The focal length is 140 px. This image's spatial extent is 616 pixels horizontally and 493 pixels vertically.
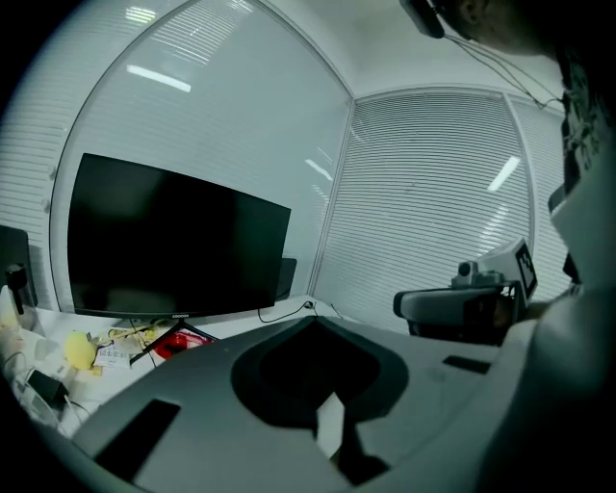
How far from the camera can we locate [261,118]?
1.613 ft

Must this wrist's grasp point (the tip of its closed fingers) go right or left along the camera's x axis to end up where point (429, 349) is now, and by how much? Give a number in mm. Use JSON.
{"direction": "right", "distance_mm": 42}

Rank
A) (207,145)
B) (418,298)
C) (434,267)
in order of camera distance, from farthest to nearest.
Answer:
(434,267) > (207,145) > (418,298)

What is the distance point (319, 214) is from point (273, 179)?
377mm

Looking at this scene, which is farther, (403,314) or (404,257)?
(404,257)

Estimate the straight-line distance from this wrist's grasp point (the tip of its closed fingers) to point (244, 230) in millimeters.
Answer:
370

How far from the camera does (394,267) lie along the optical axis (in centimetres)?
69.8

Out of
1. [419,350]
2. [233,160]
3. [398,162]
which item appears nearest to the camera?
[419,350]

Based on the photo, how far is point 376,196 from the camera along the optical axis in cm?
78.5

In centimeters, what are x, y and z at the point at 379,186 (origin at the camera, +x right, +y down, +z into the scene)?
(41.0, -35.5, 77.6)

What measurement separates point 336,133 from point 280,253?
3.093 ft

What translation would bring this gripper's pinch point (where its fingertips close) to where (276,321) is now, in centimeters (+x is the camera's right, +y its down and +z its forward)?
(-15.6, 27.8, 48.4)

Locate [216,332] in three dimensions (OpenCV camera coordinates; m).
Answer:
(-0.326, 0.300, 0.409)

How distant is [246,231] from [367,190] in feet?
2.426

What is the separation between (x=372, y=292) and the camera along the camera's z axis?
2.470ft

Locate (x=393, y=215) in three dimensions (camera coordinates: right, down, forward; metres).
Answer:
(0.452, -0.170, 0.722)

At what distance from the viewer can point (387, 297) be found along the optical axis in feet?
2.302

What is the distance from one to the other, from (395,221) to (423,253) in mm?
223

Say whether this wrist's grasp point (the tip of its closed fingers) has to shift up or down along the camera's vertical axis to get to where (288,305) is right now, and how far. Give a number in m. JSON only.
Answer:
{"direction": "down", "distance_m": 0.276}

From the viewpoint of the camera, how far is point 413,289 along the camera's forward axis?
24.60 inches

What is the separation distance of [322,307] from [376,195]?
2.430ft

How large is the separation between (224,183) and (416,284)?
37.71 inches

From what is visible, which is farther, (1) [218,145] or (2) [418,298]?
(1) [218,145]

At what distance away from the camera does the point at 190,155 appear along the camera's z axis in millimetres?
354

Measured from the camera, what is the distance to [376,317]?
0.720 meters

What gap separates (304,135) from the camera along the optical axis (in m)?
0.682

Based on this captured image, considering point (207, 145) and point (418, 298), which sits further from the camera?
point (207, 145)
